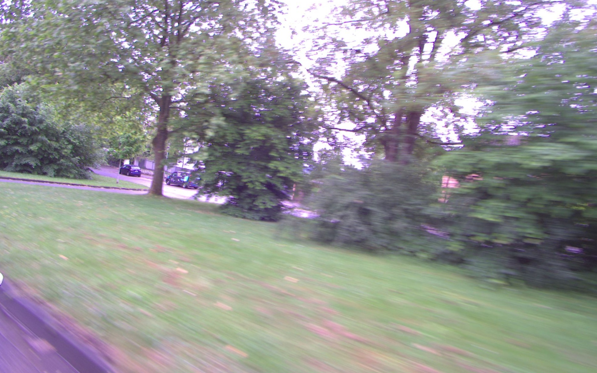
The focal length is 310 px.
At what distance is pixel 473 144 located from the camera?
303 inches

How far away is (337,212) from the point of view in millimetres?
7973

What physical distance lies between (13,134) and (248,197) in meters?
22.5

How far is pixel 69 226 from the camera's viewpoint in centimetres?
641

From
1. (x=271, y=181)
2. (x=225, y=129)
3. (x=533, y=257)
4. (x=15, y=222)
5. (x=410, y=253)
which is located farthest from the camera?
(x=271, y=181)

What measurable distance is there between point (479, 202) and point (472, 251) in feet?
3.47

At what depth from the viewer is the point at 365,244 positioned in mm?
7409

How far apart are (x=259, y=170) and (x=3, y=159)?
23.2 meters

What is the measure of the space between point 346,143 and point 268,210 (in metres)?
8.48

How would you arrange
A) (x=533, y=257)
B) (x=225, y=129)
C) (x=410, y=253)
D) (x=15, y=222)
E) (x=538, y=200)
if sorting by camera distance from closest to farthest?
(x=538, y=200) → (x=15, y=222) → (x=533, y=257) → (x=410, y=253) → (x=225, y=129)

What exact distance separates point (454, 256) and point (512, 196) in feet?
5.49

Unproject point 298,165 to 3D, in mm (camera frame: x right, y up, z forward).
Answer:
(18, 826, 13261)

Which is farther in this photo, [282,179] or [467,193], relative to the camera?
[282,179]

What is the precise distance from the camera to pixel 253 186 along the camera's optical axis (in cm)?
1214

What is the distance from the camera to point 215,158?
1230cm

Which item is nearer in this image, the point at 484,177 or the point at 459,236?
the point at 459,236

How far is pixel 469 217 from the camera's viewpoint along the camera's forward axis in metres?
5.88

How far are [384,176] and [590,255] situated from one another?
508 centimetres

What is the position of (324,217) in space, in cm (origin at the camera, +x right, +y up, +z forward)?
(66, -76, 794)

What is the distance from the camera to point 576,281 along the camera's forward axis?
5.72m

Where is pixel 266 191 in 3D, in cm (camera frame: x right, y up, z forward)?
(-129, -18, 1276)

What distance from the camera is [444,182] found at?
792cm

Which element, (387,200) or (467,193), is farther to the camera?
(387,200)
